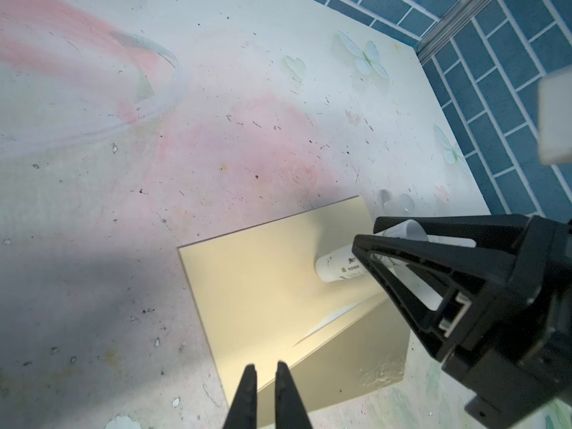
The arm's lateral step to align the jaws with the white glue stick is 66mm to the right.
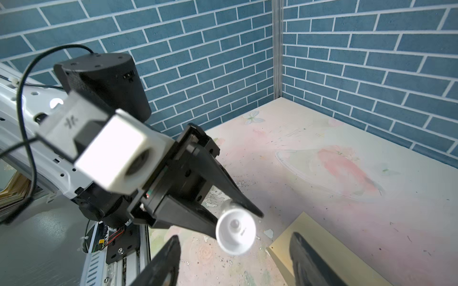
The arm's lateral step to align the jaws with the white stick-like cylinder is 4mm to the right.
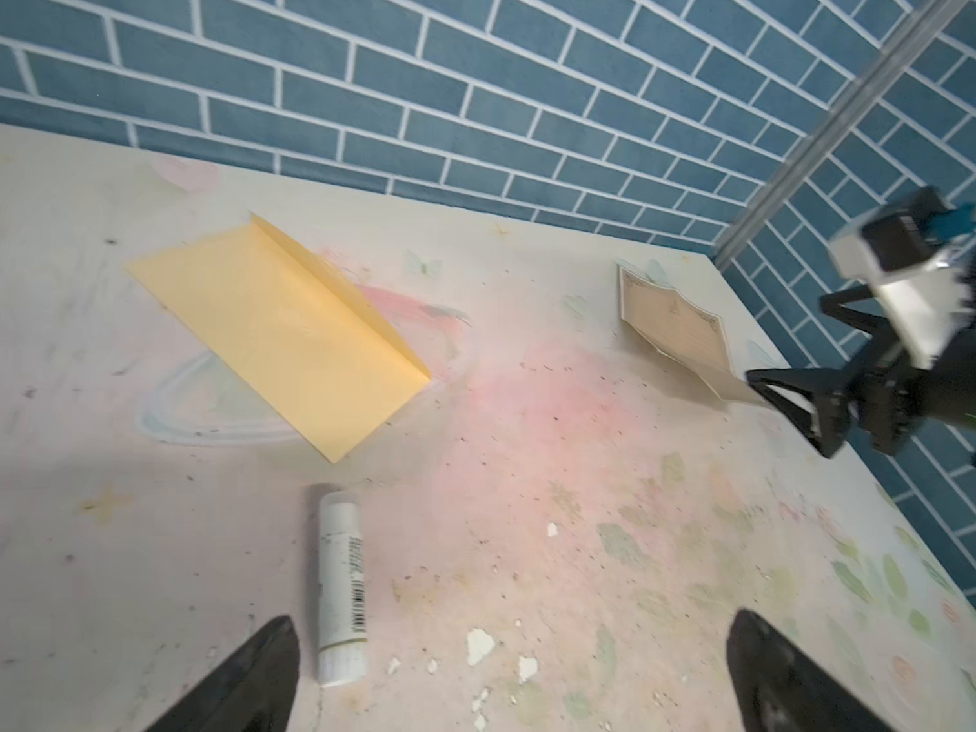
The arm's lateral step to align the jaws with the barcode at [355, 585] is 87mm to the left.
